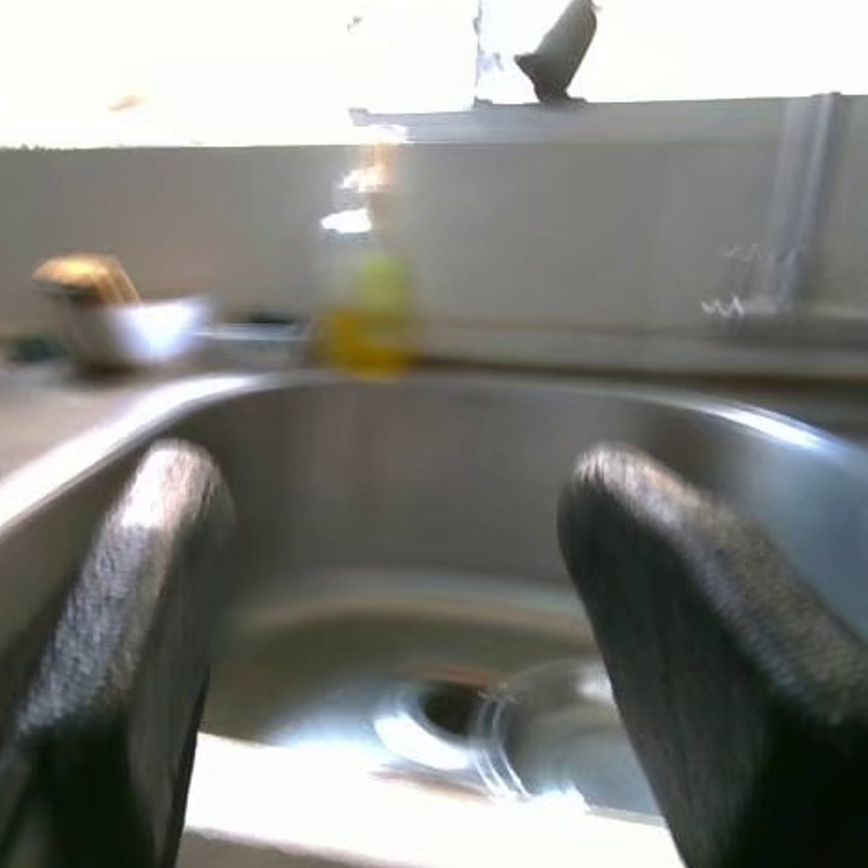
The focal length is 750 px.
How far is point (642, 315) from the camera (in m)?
0.625
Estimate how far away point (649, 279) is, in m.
0.615
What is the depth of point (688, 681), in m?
0.071
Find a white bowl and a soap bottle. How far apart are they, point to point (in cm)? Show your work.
White bowl: at (153, 333), depth: about 61.6 cm
Soap bottle: at (368, 302), depth: about 60.5 cm
Gap in the image plane: about 17.8 cm
Depth gap = 61.6 - 60.5 = 1.1 cm
Distance = sqrt(gap in the image plane^2 + depth gap^2) = sqrt(17.8^2 + 1.1^2) = 17.8 cm
